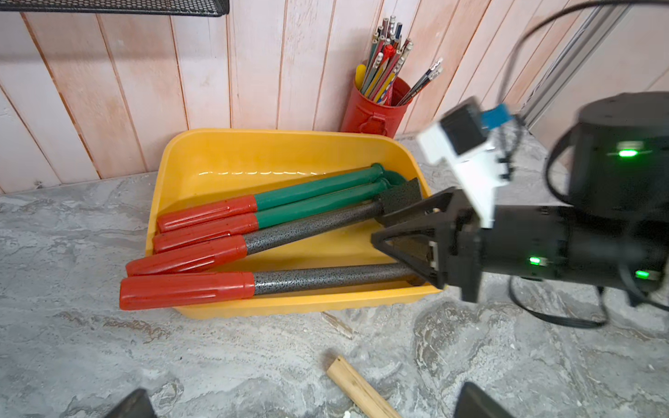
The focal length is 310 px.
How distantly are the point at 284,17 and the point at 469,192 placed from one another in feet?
1.034

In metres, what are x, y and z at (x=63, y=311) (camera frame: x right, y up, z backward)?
(-0.295, -0.104, -0.301)

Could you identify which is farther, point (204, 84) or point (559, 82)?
point (559, 82)

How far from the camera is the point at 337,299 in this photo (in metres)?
0.315

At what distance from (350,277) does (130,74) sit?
34.8 cm

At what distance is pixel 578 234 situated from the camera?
9.15 inches

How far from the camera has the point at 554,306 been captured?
464 mm

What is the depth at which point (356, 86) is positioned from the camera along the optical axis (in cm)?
46.9

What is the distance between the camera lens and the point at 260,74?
0.439 metres

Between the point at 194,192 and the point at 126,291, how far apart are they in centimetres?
19.7

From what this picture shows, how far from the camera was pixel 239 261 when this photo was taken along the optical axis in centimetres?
36.4

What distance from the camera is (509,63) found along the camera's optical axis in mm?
637

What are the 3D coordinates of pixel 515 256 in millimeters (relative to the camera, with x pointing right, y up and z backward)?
(139, -35, -254)

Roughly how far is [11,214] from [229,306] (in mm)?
325

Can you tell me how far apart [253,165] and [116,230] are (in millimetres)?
196

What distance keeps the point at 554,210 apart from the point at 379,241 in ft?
0.469

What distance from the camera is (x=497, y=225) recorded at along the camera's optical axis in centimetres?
26.4

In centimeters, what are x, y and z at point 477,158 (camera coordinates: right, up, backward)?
(9.9, 3.3, -23.1)

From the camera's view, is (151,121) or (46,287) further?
(151,121)

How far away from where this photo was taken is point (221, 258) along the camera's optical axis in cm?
30.0

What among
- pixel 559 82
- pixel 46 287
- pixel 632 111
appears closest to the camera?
pixel 632 111

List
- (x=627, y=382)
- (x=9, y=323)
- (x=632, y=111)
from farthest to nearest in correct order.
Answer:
1. (x=627, y=382)
2. (x=9, y=323)
3. (x=632, y=111)

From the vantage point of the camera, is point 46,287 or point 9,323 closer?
point 9,323
